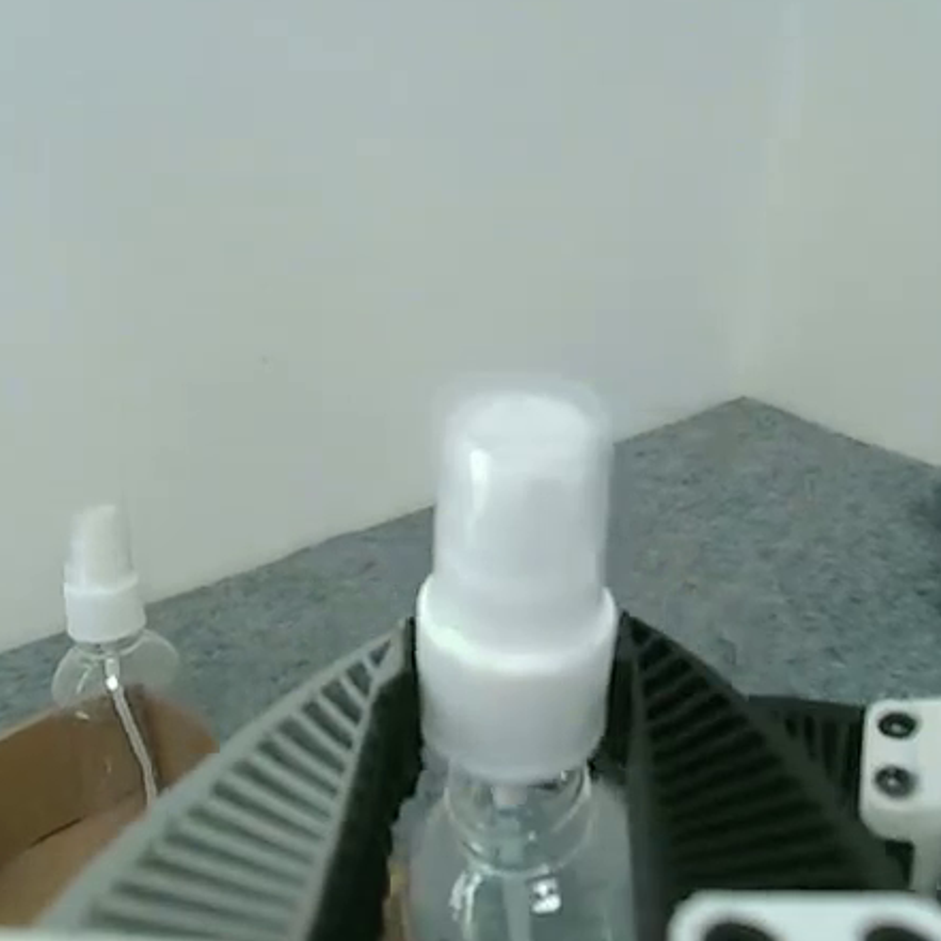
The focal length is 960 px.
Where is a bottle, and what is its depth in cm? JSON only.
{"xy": [519, 863], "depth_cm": 13.3}
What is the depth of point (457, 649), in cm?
11.1
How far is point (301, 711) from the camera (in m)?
0.10
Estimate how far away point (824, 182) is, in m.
0.82
